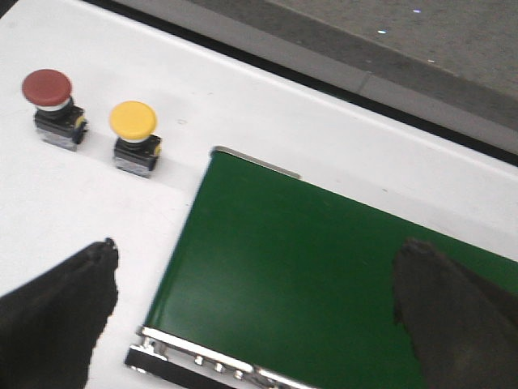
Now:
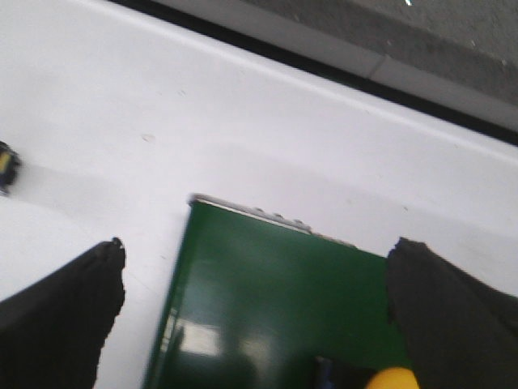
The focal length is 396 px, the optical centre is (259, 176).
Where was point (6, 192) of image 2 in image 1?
[80, 151]
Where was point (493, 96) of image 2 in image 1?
[452, 104]
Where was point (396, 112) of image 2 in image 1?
[379, 120]
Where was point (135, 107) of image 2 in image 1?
[176, 102]
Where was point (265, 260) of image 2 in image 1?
[267, 195]
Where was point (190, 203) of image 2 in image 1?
[211, 153]
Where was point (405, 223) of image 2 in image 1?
[385, 201]
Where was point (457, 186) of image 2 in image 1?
[428, 178]
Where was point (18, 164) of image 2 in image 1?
[89, 133]
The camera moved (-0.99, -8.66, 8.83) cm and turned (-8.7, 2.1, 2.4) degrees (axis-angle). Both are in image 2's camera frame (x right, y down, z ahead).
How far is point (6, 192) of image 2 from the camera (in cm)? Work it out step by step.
Match in image 1: (80, 151)
Lens distortion: small
Without the rotation = (80, 151) rotated by (8.7, -2.1, -2.4) degrees = (56, 97)
Shift in y = 97 − 192 = -95 px
Pixels from centre = 97 − 176 = -79 px
Depth = (focal length × move down − pixels from centre × move ahead) ÷ shift = (396 × (-8.66) − (-79) × 8.83) ÷ (-95) = (-3429.36 − (-697.57)) ÷ (-95) = -2731.79 ÷ (-95) = 28.8 cm
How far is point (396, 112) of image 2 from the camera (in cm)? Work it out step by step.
Match in image 1: (379, 120)
Lens distortion: small
Without the rotation = (379, 120) rotated by (8.7, -2.1, -2.4) degrees = (363, 53)
Shift in y = 53 − 112 = -59 px
Pixels from centre = 53 − 176 = -123 px
Depth = (focal length × move down − pixels from centre × move ahead) ÷ shift = (396 × (-8.66) − (-123) × 8.83) ÷ (-59) = (-3429.36 − (-1086.09)) ÷ (-59) = -2343.27 ÷ (-59) = 39.7 cm
